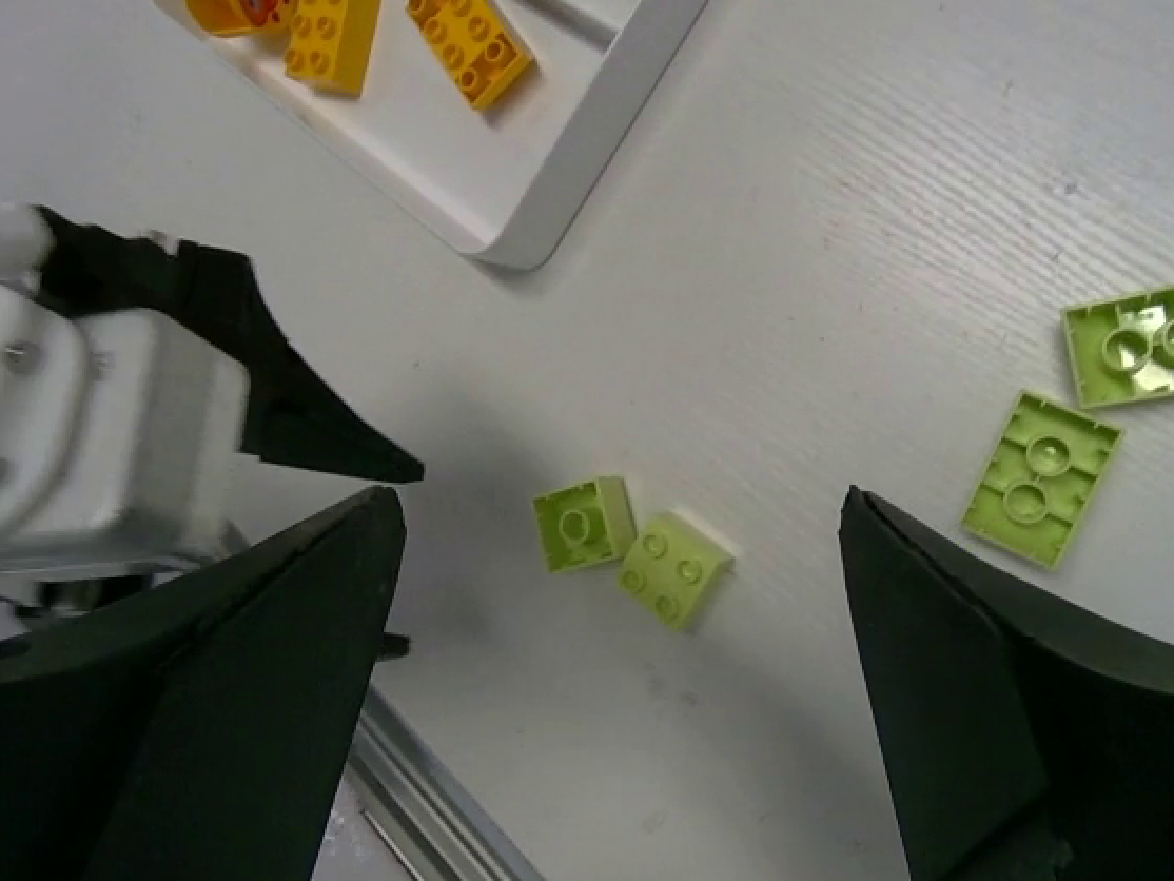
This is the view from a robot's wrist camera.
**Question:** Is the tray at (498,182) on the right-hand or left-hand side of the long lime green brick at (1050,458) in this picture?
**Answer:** Left

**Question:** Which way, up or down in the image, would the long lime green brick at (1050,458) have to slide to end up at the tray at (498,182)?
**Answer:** Up

